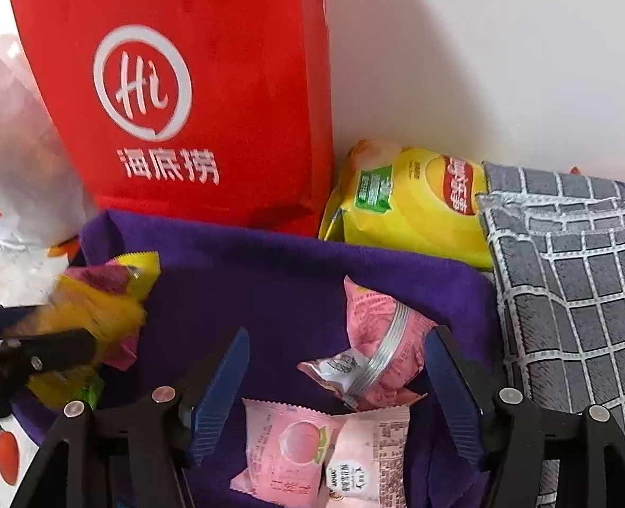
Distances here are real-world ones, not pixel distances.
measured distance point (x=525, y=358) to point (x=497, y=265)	6.4 cm
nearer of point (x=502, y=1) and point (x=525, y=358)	point (x=525, y=358)
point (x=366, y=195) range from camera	24.4 cm
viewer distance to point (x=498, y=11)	18.2 cm
